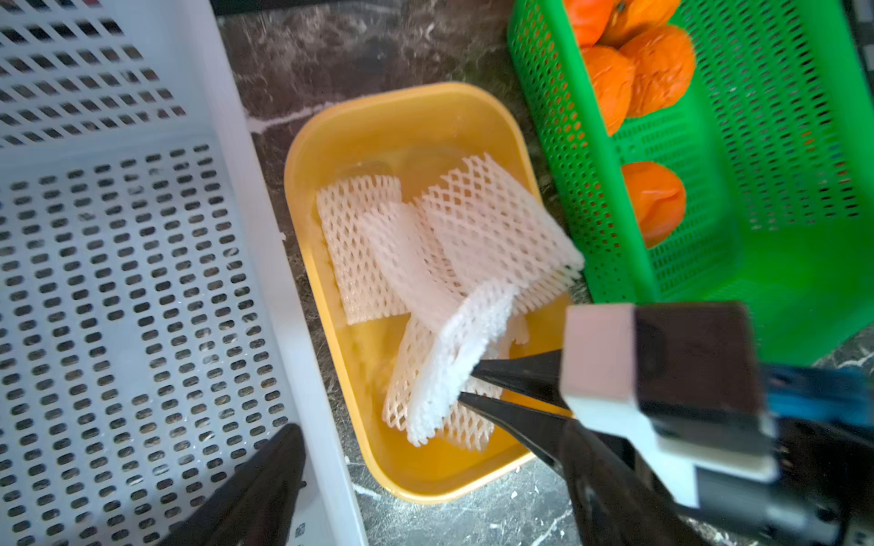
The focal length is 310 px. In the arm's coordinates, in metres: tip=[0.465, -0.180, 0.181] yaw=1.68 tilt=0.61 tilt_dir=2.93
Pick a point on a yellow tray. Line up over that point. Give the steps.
Yellow tray: at (393, 119)
Going straight down, the gripper lands at: (387, 352)
Gap right in the picture ≈ -0.002 m
Gap up in the picture ≈ 0.159 m
Picture right, in the arm's axes = (cos(yaw), sin(yaw)) = (cos(1.68), sin(1.68)) = (-0.109, 0.994)
Picture up, in the arm's axes = (-sin(yaw), cos(yaw)) = (-0.994, -0.109)
Move = gap right × picture right + gap up × picture up = -0.002 × (-0.109, 0.994) + 0.159 × (-0.994, -0.109) = (-0.158, -0.019) m
New position = tip + move = (0.465, -0.180) + (-0.158, -0.019) = (0.307, -0.199) m
Length of the move = √((-0.158)² + (-0.019)²) = 0.159 m
Lined up before the move (within 0.02 m)? 0.159 ≥ 0.02, so no
